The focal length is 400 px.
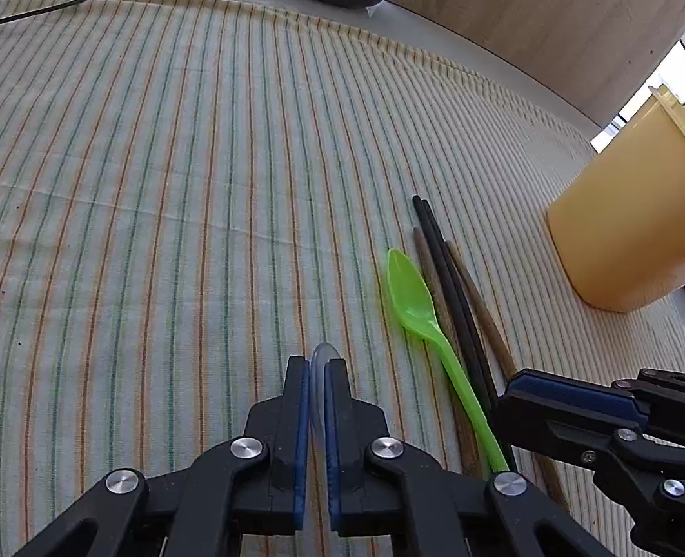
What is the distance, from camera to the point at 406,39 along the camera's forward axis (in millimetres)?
362

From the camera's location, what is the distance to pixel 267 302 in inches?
5.65

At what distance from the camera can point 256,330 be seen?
137 millimetres

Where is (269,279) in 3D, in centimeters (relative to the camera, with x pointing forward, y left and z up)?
(14.9, 2.8, 0.0)

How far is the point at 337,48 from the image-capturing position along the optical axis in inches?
10.50

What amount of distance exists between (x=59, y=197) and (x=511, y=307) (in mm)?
224

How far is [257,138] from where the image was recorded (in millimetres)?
182

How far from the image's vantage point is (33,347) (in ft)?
0.316

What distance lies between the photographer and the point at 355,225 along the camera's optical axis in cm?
18.2

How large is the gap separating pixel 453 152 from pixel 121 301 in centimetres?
22.7

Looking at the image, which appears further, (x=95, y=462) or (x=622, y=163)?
(x=622, y=163)

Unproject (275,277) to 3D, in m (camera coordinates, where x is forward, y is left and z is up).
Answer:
(0.150, 0.026, 0.001)

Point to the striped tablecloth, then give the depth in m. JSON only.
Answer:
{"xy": [87, 223], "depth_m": 0.124}

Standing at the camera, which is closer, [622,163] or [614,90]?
[622,163]

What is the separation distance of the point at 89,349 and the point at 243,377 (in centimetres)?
5.2

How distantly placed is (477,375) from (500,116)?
0.932 feet

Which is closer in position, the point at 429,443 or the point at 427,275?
the point at 429,443

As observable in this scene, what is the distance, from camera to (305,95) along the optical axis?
0.713 ft
